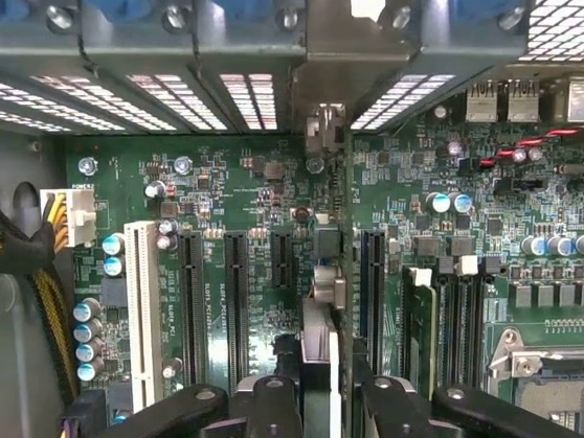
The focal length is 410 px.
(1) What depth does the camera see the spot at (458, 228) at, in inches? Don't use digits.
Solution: Seven inches
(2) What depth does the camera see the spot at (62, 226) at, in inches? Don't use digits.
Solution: Six inches
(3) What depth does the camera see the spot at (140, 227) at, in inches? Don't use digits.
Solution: Seven inches
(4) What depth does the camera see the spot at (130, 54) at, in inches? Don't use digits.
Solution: Three inches
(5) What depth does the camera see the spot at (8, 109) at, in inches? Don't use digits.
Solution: Five inches
